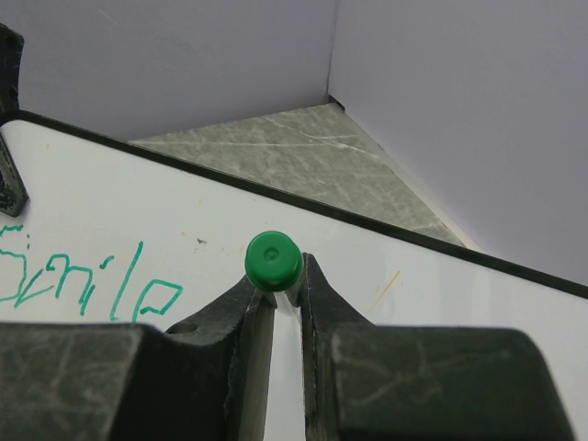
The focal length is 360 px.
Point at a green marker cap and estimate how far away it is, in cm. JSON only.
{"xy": [272, 256], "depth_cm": 9.6}
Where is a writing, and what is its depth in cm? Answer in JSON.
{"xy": [60, 261], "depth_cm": 21.6}
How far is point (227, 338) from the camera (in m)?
0.07
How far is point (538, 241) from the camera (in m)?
0.41
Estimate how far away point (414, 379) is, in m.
0.03
